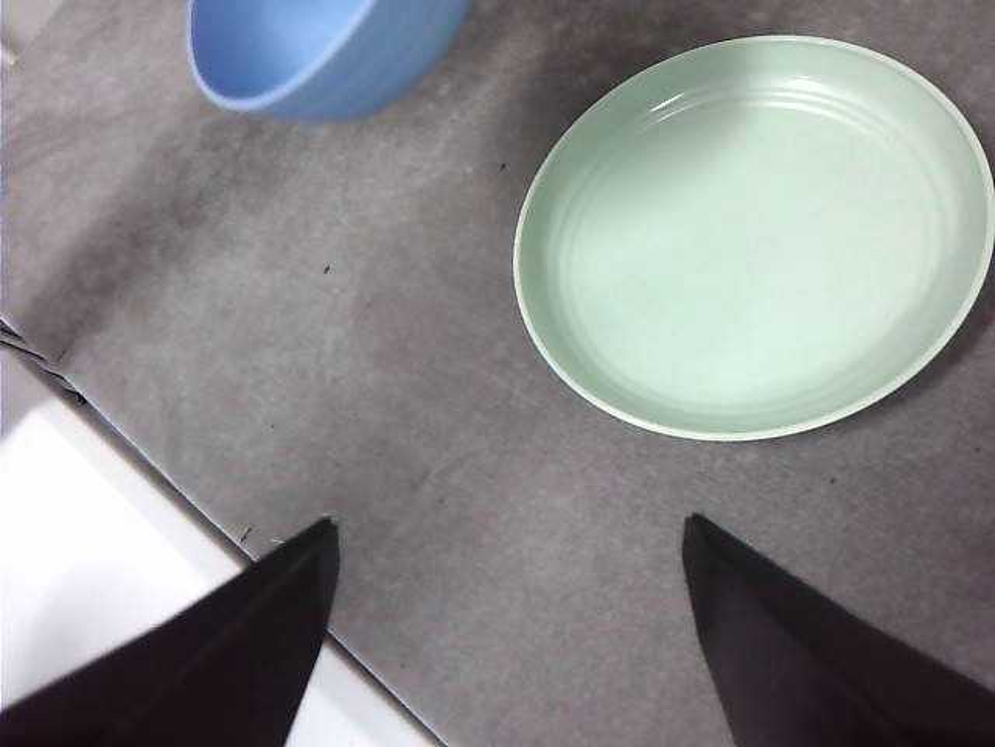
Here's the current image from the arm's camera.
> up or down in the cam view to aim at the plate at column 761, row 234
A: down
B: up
B: up
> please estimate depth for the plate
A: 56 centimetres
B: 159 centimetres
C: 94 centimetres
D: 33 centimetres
D: 33 centimetres
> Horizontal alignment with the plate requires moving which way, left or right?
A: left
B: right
B: right
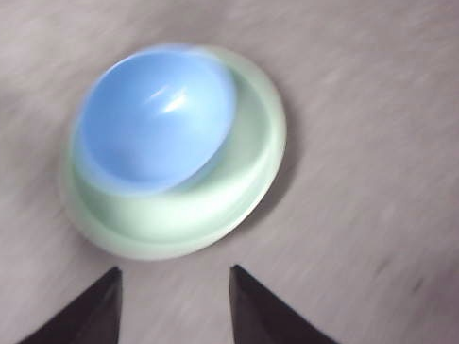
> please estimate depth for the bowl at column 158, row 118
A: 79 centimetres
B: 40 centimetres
B: 40 centimetres
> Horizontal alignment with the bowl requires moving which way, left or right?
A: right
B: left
B: left
